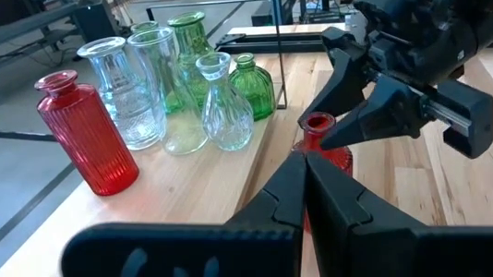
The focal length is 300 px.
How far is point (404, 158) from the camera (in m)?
0.381
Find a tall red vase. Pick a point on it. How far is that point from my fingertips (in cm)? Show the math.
Where the fingertips would meet: at (307, 166), depth ≈ 11.0 cm
Tall red vase: at (84, 133), depth ≈ 28.6 cm
Ahead = object depth − fingertip depth = 28.6 − 11.0 = 17.6 cm
Right of the fingertips ≈ -19.9 cm
Down from the fingertips ≈ 0.0 cm
Total distance = √(ahead² + right² + down²) = √(17.6² + (-19.9)² + 0.0²) = 26.6 cm
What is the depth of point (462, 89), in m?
0.191
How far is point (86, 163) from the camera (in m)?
0.300
